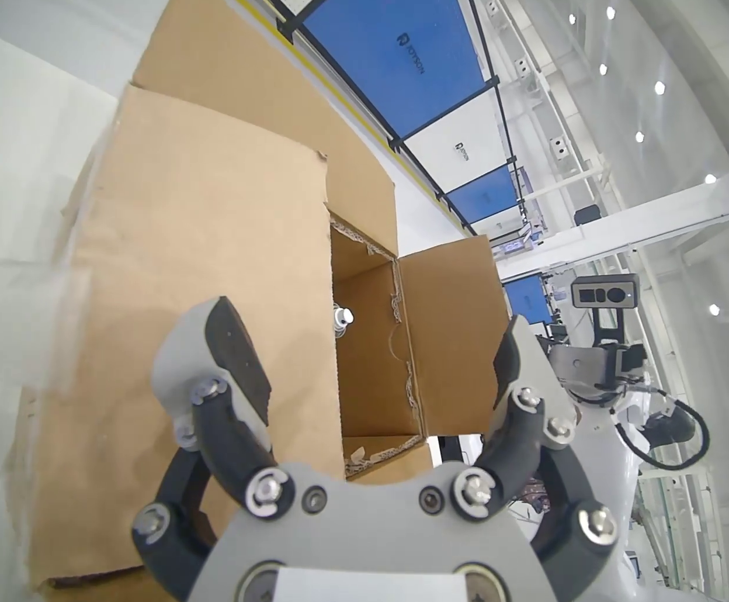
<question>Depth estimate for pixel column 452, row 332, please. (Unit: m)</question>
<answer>0.332 metres</answer>
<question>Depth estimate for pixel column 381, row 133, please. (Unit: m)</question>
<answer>2.881 metres</answer>
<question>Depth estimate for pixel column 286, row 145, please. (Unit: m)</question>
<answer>0.231 metres</answer>
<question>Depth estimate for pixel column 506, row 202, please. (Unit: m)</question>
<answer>4.629 metres</answer>
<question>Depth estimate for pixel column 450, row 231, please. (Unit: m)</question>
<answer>4.305 metres</answer>
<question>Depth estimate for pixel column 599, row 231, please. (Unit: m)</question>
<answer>5.681 metres</answer>
